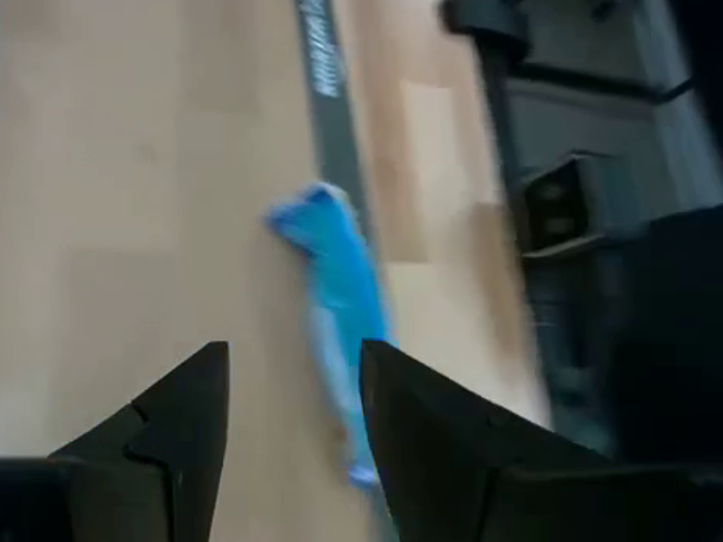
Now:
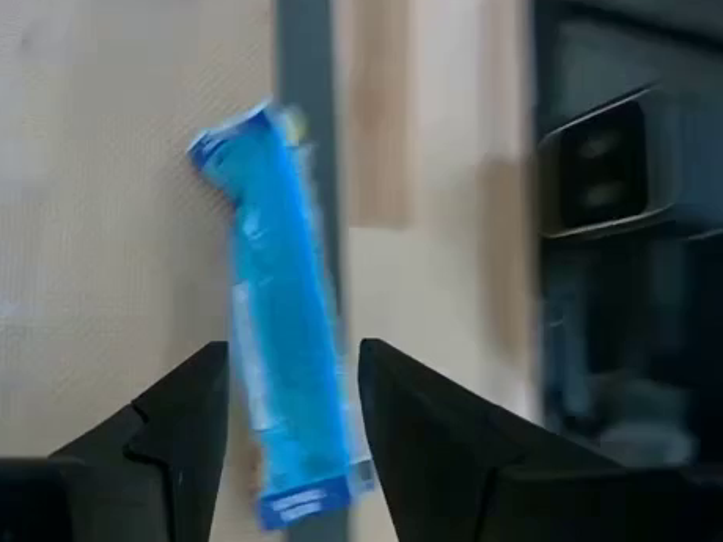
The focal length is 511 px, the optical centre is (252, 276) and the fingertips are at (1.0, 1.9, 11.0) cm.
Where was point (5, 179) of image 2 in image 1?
[142, 248]
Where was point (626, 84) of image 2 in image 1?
[567, 139]
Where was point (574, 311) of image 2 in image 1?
[551, 314]
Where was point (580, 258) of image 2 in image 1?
[551, 272]
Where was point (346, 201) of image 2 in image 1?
[381, 247]
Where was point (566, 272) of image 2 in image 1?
[541, 284]
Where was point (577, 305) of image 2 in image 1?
[552, 309]
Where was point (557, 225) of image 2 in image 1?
[531, 247]
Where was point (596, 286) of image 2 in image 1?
[565, 292]
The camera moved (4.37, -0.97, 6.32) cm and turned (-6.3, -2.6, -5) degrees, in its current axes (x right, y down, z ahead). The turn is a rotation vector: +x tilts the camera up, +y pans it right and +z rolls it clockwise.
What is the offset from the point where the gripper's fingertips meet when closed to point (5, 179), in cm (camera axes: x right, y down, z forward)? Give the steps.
Same point in image 1: (142, 248)
Lens distortion: small
Without the rotation = (142, 248) rotated by (6.3, 2.6, 5) degrees = (170, 183)
Shift in x = 170 - 5 = 165 px
Pixels from centre = 170 - 252 = -82 px
Depth = (focal length * move right - pixels from centre * move ahead) / shift = (511 * 4.37 - (-82) * 6.32) / 165 = (2233.07 - (-518.24)) / 165 = 2751.31 / 165 = 16.7 cm
Right of the camera = (x - centre x) * depth / focal length = (5 - 252) * 16.7 / 511 = -8.1 cm
Down from the camera = (y - centre y) * depth / focal length = (179 - 276) * 16.7 / 511 = -3.2 cm
Offset = (right, down, depth) - fingertips = (-8.1, -3.2, 16.7) - (1.0, 1.9, 11.0) = (-9.1, -5.1, 5.7) cm
Between the fingers? no
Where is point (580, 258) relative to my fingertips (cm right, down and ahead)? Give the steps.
Same point in image 1: (551, 272)
Lens distortion: small
Without the rotation = (551, 272) rotated by (6.3, 2.6, 5) degrees = (586, 243)
Shift in y = 243 - 258 = -15 px
Pixels from centre = 243 - 276 = -33 px
Depth = (focal length * move down - pixels from centre * move ahead) / shift = (511 * (-0.97) - (-33) * 6.32) / (-15) = (-495.67 - (-208.56)) / (-15) = -287.11 / (-15) = 19.1 cm
Right of the camera = (x - centre x) * depth / focal length = (580 - 252) * 19.1 / 511 = 12.3 cm
Down from the camera = (y - centre y) * depth / focal length = (258 - 276) * 19.1 / 511 = -0.7 cm
Offset = (right, down, depth) - fingertips = (12.3, -0.7, 19.1) - (1.0, 1.9, 11.0) = (11.3, -2.6, 8.1) cm
Between the fingers? no
